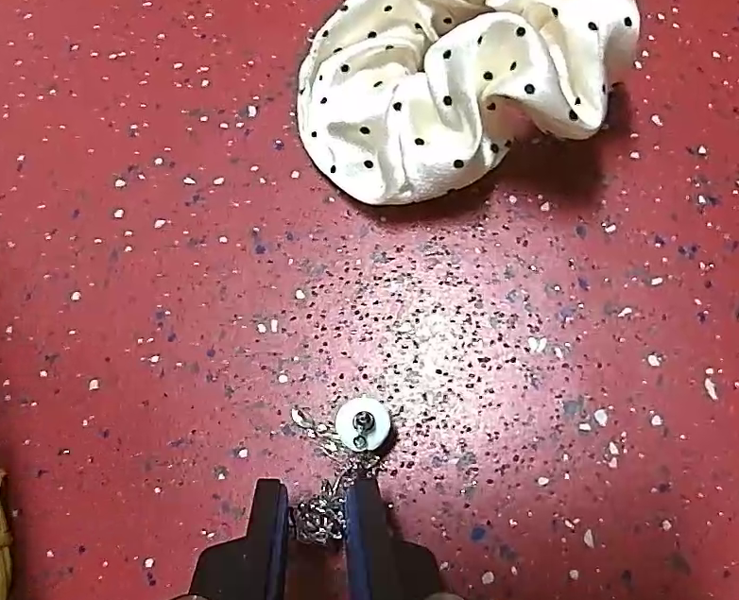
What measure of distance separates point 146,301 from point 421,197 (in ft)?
0.273

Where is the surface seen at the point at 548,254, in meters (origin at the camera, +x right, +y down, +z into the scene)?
(0.046, -0.012, 0.144)

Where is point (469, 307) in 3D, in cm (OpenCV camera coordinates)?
(2.5, 0.2, 14.3)

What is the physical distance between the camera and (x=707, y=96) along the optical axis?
15.2cm

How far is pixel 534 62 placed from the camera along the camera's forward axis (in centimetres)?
11.9

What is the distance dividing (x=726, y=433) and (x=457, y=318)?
74 mm

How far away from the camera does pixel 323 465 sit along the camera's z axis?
5.33 inches

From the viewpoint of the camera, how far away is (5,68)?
0.733ft

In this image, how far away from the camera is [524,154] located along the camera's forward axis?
154 millimetres

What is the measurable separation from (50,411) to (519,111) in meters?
0.154

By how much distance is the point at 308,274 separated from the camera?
6.03 inches

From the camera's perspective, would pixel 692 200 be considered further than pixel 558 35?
Yes

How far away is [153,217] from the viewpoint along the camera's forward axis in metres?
0.170

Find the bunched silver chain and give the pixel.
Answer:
[318, 522]

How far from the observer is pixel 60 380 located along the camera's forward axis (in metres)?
0.157

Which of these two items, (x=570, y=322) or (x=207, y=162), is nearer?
(x=570, y=322)

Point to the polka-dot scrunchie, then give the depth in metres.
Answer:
(470, 59), 0.126 metres

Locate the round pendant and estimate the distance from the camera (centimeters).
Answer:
[363,424], 13.6 centimeters

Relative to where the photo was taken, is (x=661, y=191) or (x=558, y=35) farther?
(x=661, y=191)

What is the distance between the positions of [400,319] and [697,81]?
0.404ft
